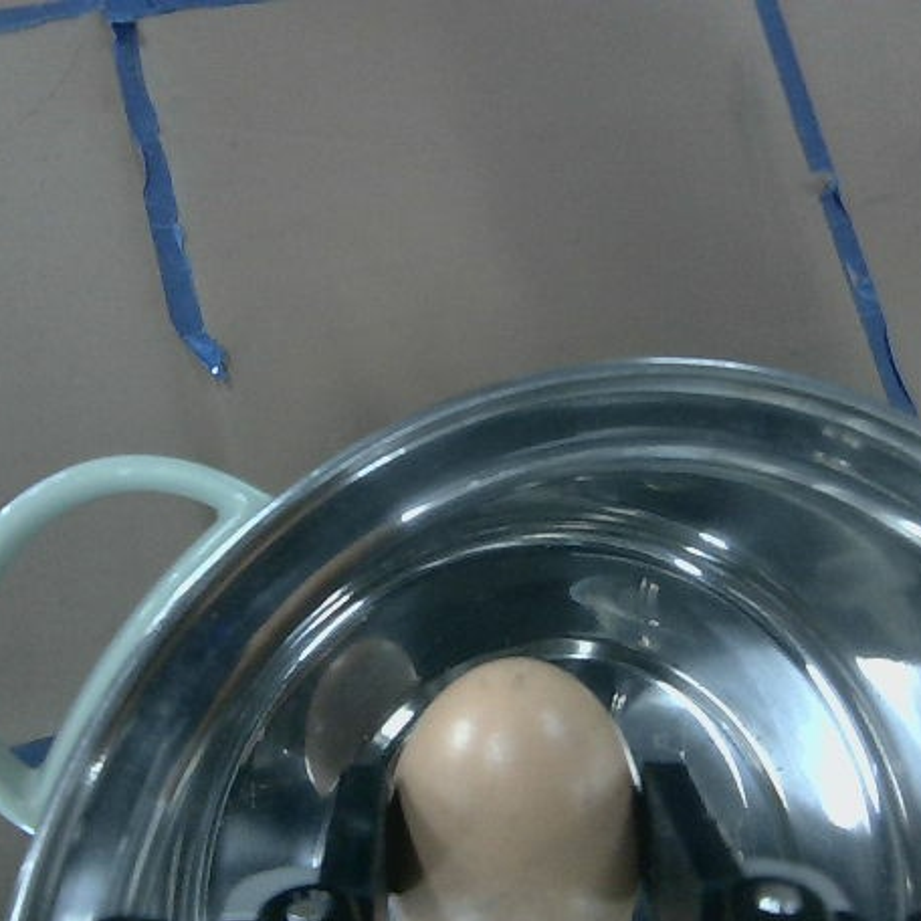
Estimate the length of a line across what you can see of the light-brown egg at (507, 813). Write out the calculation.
Actual size ≈ 3.7 cm
Endpoints: (402, 813), (633, 813)
Apparent size = 633 - 402 = 231 px
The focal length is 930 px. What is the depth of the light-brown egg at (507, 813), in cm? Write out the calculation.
Distance from the camera = focal length · actual size / apparent size = 930 · 3.7 / 231 = 14.9 cm
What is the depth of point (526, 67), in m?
0.339
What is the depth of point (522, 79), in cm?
33.8
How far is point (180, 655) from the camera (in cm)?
16.8
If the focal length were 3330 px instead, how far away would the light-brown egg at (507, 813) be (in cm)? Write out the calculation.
Distance from the camera = focal length · actual size / apparent size = 3330 · 3.7 / 231 = 53.3 cm
